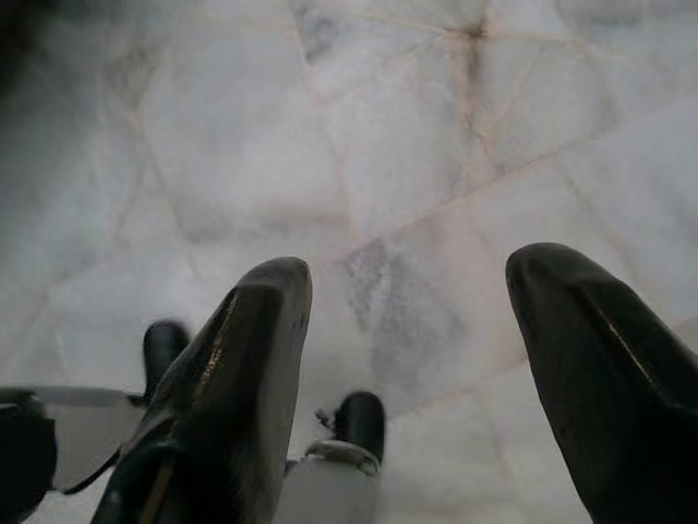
The surface at 382,192 lies at roughly 67 cm from the camera.
The surface at 428,486 and the surface at 382,192 sit about 44 cm from each other.
Relative to the camera, the surface at 428,486 sits at a depth of 64 cm.
The distance from the camera to the surface at 286,122 is 70 cm.
